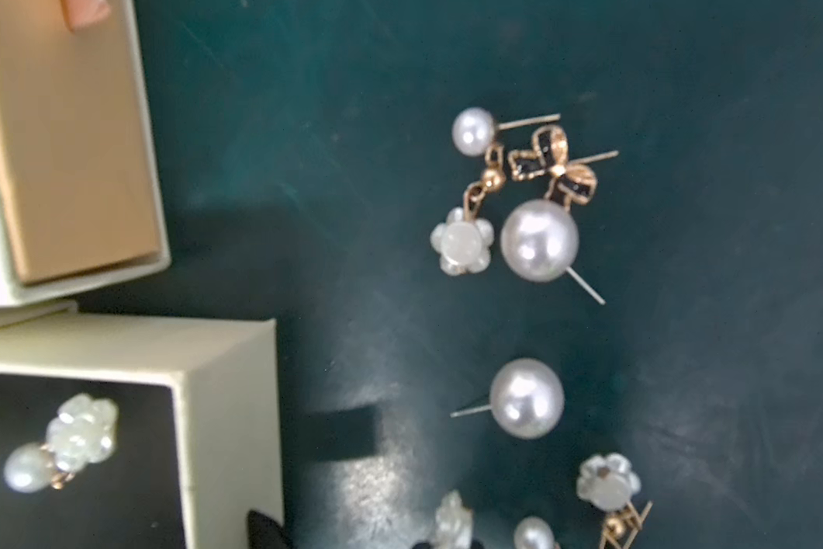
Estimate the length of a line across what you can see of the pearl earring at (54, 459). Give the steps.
Actual size ≈ 2.4 cm
Edges: (21, 491), (113, 403)
Apparent size = √((113 - 21)² + (491 - 403)²) = 127 px
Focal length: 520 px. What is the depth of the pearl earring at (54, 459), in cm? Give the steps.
Distance = focal length · actual size / apparent size = 520 · 2.4 / 127 = 9.8 cm
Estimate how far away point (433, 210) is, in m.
0.105
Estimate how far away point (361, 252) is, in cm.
10.9
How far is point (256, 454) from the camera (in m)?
0.103
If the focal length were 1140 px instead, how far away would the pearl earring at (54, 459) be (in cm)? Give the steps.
Distance = focal length · actual size / apparent size = 1140 · 2.4 / 127 = 21.5 cm
